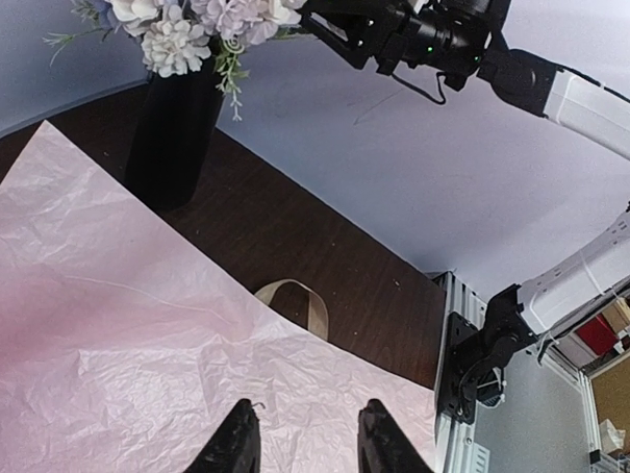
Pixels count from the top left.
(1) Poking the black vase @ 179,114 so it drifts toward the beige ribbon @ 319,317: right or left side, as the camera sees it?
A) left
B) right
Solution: A
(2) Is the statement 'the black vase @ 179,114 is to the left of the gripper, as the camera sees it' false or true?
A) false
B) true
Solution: B
